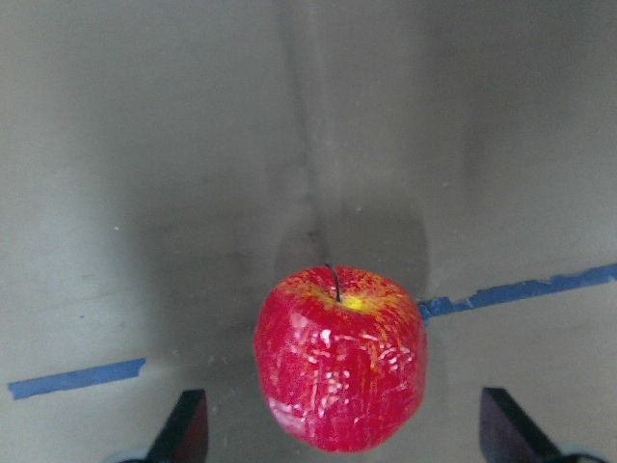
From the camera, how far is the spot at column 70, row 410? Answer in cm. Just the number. 24.1
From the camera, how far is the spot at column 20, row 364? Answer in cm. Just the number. 23.3
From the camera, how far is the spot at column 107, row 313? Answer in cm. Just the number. 23.1
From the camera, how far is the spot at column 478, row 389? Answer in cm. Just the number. 25.7
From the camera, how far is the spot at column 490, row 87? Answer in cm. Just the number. 21.8
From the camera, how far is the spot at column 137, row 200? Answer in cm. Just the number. 21.8
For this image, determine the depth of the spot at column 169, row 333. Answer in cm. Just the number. 23.5
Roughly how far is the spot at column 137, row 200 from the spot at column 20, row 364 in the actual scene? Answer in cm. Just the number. 11.0
